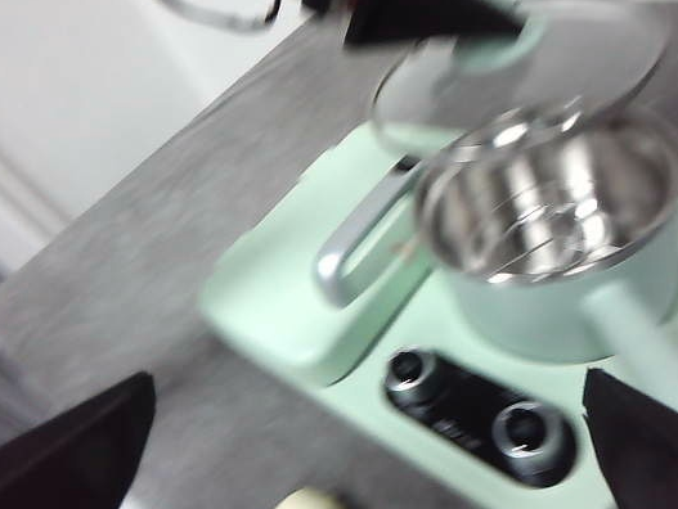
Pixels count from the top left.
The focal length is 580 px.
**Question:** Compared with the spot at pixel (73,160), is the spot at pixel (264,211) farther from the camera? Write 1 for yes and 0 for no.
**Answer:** 0

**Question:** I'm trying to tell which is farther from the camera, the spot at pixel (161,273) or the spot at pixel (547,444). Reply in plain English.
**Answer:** The spot at pixel (161,273) sits farther back.

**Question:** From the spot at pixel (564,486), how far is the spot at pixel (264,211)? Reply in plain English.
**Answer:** 47.8 cm

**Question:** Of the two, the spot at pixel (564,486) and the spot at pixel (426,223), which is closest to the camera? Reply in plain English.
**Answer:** The closer one is the spot at pixel (564,486).

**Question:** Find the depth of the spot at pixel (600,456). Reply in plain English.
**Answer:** Estimated at 11.2 cm.

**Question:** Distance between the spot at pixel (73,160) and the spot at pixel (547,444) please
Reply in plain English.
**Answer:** 161.8 cm

